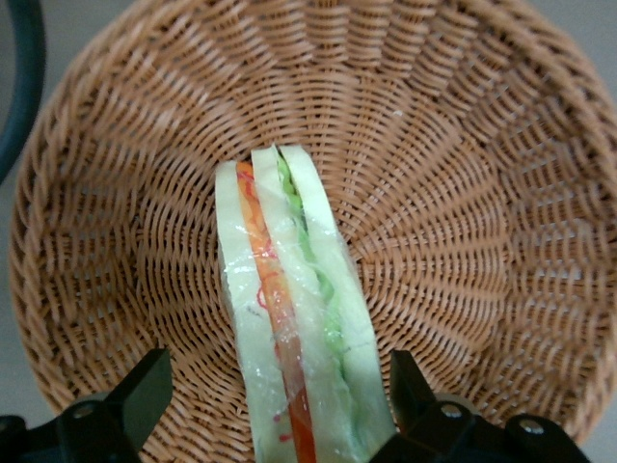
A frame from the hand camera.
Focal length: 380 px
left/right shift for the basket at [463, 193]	Right 0.096 metres
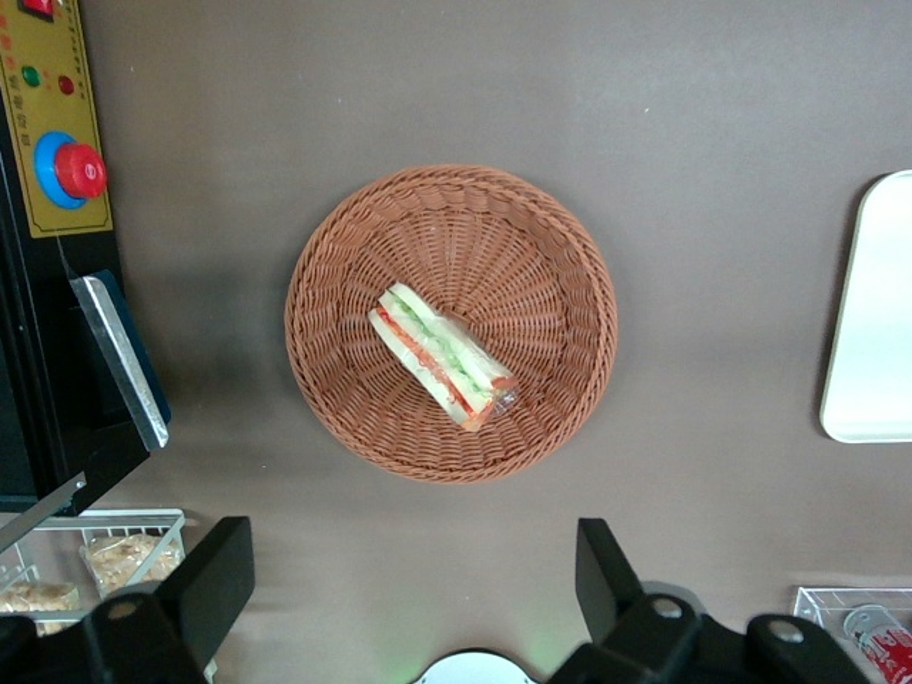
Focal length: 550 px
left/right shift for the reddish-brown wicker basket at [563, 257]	Right 0.105 metres
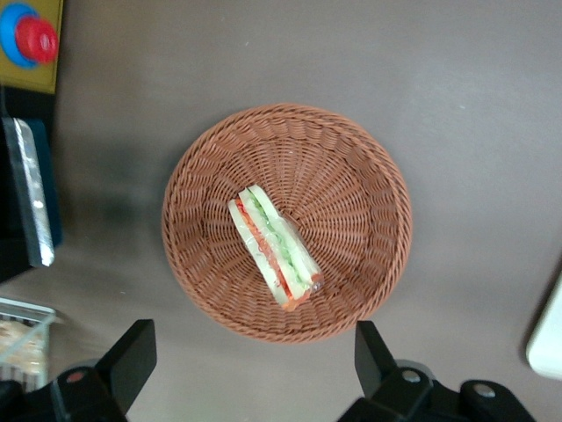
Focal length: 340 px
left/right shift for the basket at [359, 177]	Right 0.108 metres
